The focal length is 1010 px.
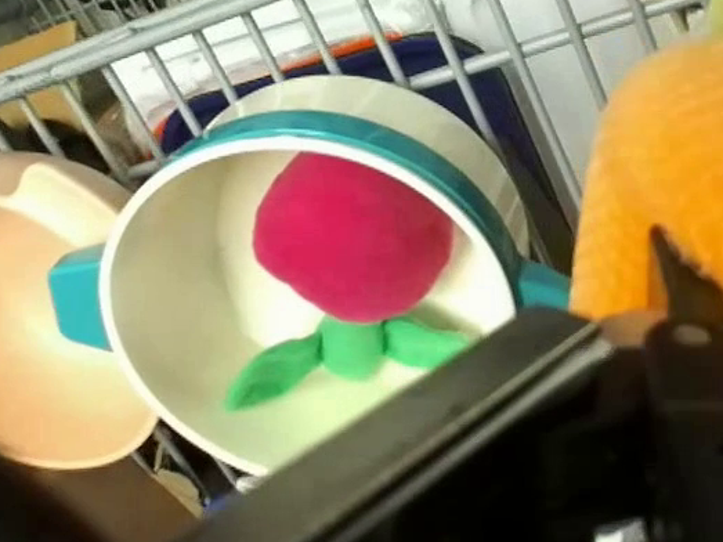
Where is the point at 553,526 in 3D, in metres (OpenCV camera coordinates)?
(0.022, 0.029, 0.117)

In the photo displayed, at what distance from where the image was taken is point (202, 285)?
358 mm

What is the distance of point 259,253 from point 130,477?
19.0 cm

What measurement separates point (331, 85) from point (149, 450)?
0.236m

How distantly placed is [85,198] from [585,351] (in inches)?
9.33

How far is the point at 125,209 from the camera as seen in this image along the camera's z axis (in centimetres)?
30.5

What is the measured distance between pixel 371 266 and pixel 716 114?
0.172 metres

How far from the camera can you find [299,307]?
1.193 ft

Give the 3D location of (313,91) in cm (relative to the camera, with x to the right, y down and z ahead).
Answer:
(-1.4, -5.3, 30.6)

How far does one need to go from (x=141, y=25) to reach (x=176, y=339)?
0.371 feet

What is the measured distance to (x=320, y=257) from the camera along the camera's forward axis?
1.028ft

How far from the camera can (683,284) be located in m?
0.136

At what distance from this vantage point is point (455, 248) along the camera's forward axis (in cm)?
33.6

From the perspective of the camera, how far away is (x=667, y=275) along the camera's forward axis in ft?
0.458

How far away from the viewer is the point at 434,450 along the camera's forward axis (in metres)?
0.105

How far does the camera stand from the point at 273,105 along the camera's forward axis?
302mm

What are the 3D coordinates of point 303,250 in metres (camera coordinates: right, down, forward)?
(-0.017, -0.006, 0.314)

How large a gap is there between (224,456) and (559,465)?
0.791ft

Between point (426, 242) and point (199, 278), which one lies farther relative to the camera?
point (199, 278)
